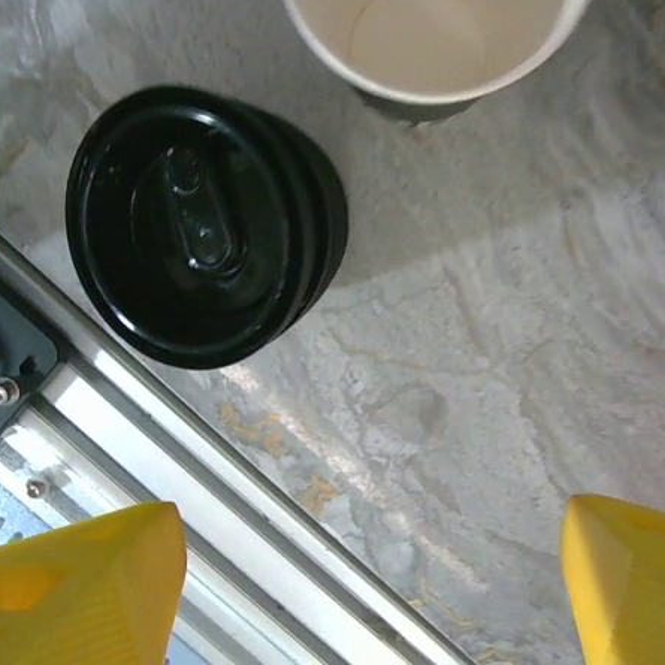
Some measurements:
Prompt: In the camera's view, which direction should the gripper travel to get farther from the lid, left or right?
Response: Right

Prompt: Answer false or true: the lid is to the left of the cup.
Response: True

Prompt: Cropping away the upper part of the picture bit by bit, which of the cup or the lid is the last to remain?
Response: The lid

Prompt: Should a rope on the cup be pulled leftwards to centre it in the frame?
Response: Yes

